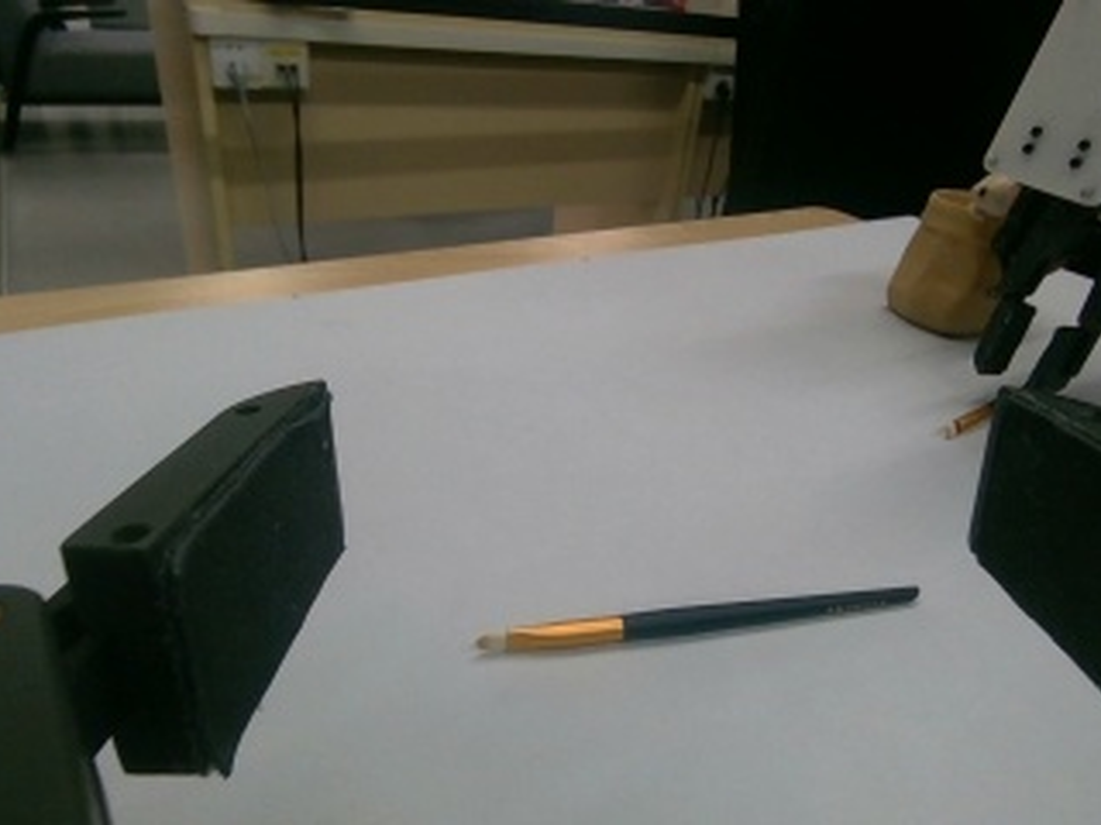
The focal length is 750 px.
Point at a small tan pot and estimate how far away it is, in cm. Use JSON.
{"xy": [944, 266], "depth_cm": 46.0}
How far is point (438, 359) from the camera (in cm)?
37.7
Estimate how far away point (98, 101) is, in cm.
292.6
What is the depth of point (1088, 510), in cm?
8.3
